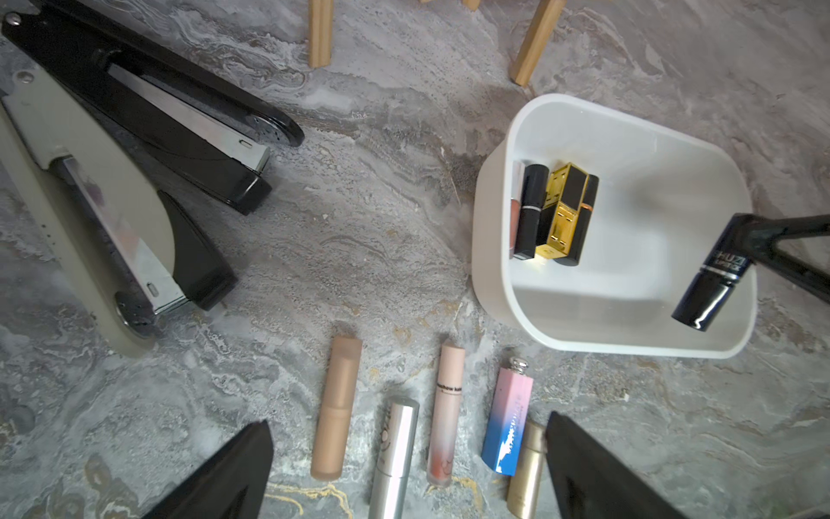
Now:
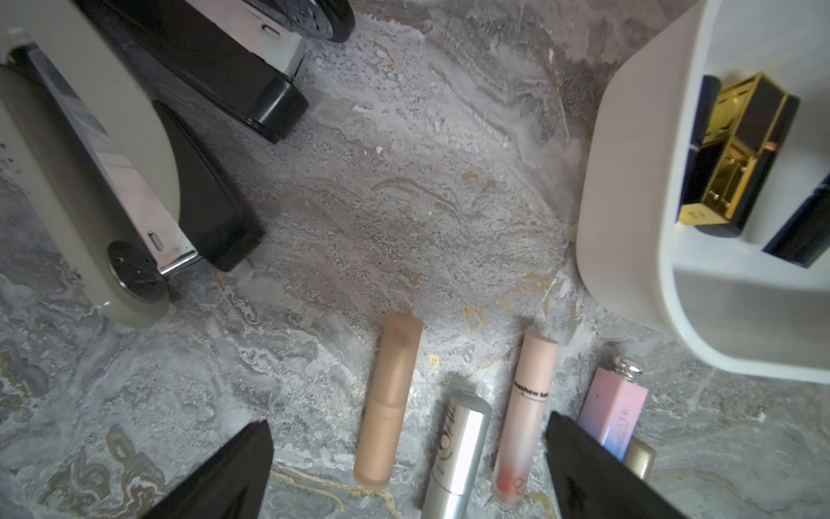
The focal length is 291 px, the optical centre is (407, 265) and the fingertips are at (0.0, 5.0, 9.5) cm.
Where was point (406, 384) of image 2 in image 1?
[351, 390]
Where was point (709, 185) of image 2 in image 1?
[550, 232]
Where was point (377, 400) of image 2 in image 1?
[328, 405]
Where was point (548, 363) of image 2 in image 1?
[459, 364]
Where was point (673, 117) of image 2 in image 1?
[500, 193]
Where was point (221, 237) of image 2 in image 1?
[205, 283]
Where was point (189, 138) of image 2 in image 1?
[182, 213]
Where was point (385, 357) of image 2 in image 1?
[334, 371]
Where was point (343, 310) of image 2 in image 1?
[300, 337]
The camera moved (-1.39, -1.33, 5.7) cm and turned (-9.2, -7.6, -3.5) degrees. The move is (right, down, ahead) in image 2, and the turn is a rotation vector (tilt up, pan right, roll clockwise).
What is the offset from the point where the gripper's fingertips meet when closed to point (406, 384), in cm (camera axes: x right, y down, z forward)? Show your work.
Match in image 1: (351, 390)
Lens distortion: small
Without the rotation = (351, 390) rotated by (9.2, 7.6, 3.5) degrees = (387, 334)
Parallax in y = 334 - 384 = -50 px
Pixels from centre = 334 - 265 = 69 px
Depth = (focal length * move down - pixels from centre * move ahead) / parallax = (291 * (-1.33) - 69 * 5.7) / (-50) = (-387.03 - 393.3) / (-50) = -780.33 / (-50) = 15.6 cm
Right of the camera ~ -0.1 cm
Down from the camera ~ 6.0 cm
Offset = (right, down, depth) - fingertips = (-0.1, 6.0, 15.6) - (0.0, 5.0, 9.5) = (-0.1, 1.0, 6.1) cm
Would closing now pinch that exact spot? no
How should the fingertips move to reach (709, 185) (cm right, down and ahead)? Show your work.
Match in image 1: (550, 232)
Lens distortion: small
Without the rotation = (550, 232) rotated by (9.2, 7.6, 3.5) degrees = (611, 190)
Parallax in x = 611 - 709 = -98 px
Pixels from centre = 611 - 407 = 204 px
Depth = (focal length * move right - pixels from centre * move ahead) / parallax = (291 * (-1.39) - 204 * 5.7) / (-98) = (-404.49 - 1162.8) / (-98) = -1567.29 / (-98) = 16.0 cm
Right of the camera ~ 16.7 cm
Down from the camera ~ -4.1 cm
Offset = (right, down, depth) - fingertips = (16.7, -4.1, 16.0) - (0.0, 5.0, 9.5) = (16.7, -9.1, 6.5) cm
Would closing now pinch that exact spot? no
